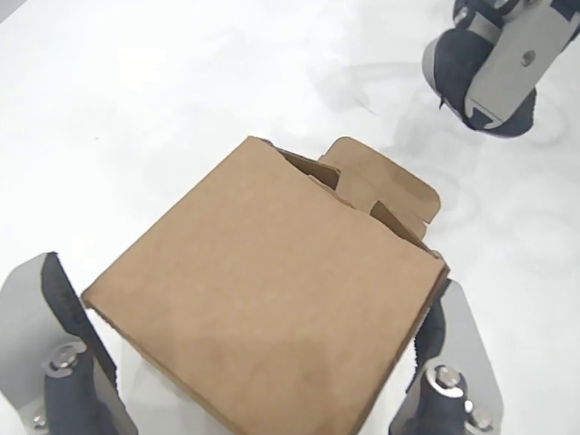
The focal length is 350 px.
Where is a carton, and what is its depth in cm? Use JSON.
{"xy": [266, 319], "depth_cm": 9.8}
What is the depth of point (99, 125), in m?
0.23
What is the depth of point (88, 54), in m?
0.25
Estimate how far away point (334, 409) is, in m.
0.09
